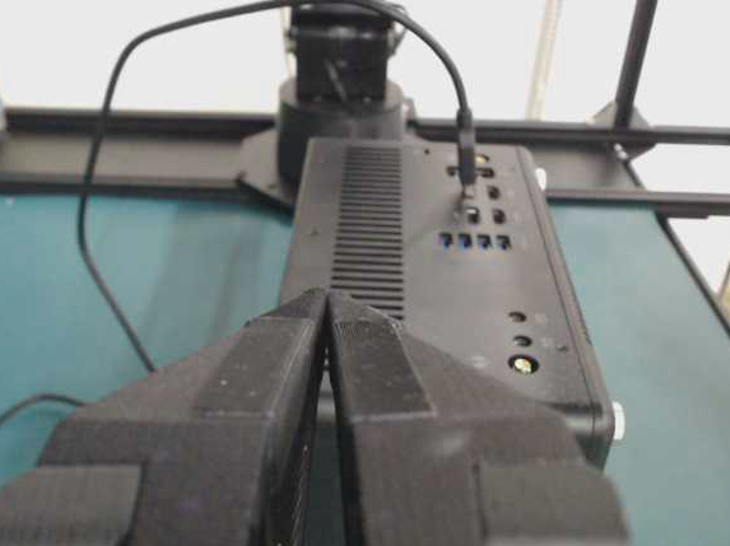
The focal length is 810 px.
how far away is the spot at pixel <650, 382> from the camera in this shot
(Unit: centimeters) About 57.8 cm.
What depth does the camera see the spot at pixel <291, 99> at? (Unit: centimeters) Around 75.0 cm.
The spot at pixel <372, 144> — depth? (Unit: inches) Somewhere near 16.7 in.
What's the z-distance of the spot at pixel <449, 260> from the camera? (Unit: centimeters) I'd say 33.1 cm.
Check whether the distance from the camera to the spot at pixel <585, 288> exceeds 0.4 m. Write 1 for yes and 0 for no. 1
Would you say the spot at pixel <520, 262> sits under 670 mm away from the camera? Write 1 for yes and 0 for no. 1
